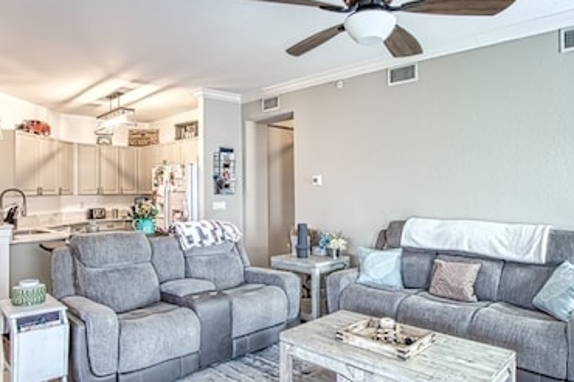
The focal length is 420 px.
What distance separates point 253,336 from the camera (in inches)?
133

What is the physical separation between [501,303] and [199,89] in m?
4.37

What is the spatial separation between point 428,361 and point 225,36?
10.1ft

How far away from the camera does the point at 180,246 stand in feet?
12.4

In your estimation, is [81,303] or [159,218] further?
[159,218]

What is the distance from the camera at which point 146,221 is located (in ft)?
15.9

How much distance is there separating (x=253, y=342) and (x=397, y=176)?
2.22m

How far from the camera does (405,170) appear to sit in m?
4.26

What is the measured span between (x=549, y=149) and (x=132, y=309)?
358cm

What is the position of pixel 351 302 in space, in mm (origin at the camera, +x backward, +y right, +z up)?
(-3475, 555, -946)

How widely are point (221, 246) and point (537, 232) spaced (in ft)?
9.04

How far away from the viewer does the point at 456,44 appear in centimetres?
383

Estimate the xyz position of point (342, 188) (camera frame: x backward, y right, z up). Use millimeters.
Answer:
(-4828, 655, 23)

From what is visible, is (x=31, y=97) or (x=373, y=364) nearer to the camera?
(x=373, y=364)

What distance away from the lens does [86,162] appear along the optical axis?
6.99 meters

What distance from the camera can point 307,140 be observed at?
5.19 m

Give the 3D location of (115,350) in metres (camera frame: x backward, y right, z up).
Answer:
(-2.66, -1.08, -1.01)

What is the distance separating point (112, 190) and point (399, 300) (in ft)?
18.7

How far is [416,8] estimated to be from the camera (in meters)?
2.08

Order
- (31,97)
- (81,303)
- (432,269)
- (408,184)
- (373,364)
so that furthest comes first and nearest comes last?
(31,97)
(408,184)
(432,269)
(81,303)
(373,364)

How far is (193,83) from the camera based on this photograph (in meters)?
5.32

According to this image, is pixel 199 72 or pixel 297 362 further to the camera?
pixel 199 72

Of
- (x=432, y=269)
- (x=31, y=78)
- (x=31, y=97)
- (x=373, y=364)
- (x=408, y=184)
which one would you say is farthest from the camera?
(x=31, y=97)
